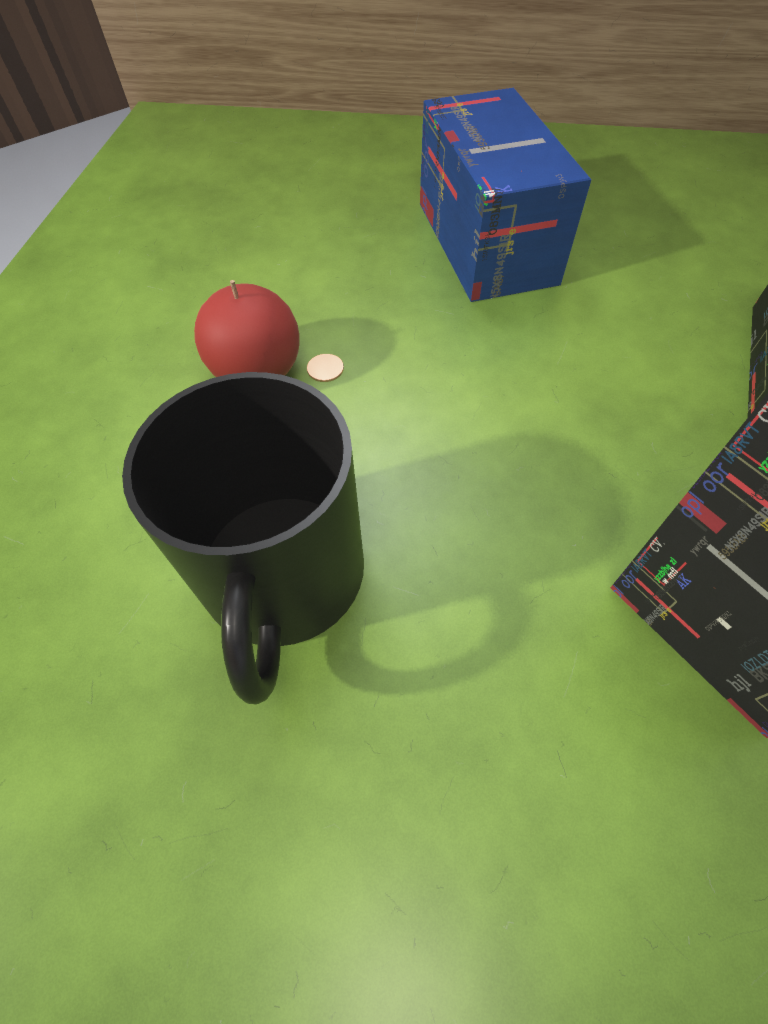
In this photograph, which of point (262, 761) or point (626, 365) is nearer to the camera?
point (262, 761)

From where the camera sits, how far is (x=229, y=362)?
310 millimetres

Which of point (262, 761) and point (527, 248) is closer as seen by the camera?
point (262, 761)

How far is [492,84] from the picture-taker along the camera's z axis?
499 millimetres

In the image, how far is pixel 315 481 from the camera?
278 millimetres

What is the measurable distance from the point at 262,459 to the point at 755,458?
199mm

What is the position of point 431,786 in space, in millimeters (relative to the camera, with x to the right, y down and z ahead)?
(20, 113, 229)

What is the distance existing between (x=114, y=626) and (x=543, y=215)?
1.111 ft

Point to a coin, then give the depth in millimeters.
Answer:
[325,368], 353 millimeters

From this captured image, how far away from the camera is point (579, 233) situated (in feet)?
1.400

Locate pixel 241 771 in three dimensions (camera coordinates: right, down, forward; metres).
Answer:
(-0.060, 0.109, 0.234)

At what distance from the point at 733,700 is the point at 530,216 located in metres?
0.289

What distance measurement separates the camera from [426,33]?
47.5cm

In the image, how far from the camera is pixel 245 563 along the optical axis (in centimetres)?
18.8

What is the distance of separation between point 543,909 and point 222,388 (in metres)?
0.235

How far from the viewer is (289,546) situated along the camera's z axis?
18.9cm

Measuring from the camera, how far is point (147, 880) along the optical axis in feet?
0.702

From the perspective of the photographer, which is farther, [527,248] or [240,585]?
[527,248]
